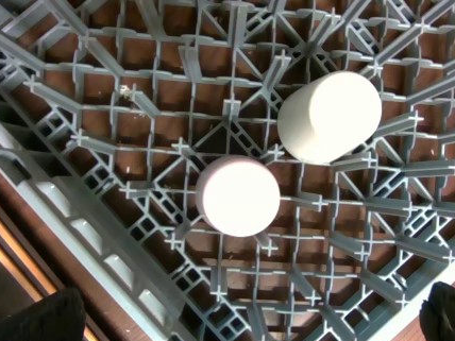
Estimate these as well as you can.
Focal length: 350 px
**Question:** How far should you strafe to line up with the grey rack at <438, 202>? Roughly is fine.
**Answer:** right: 196 mm

**Question:** Distance the end effector must still advance to draw level with the white cup at <330, 113>? Roughly is fine.
**Answer:** approx. 187 mm

**Question:** What's the horizontal offset of the white cup at <330, 113> from the tool tip in this view? Roughly is fine.
**Answer:** right: 60 mm

**Question:** How far from the camera would you say the grey rack at <438, 202> is? Roughly is fine.
**Answer:** approx. 356 mm

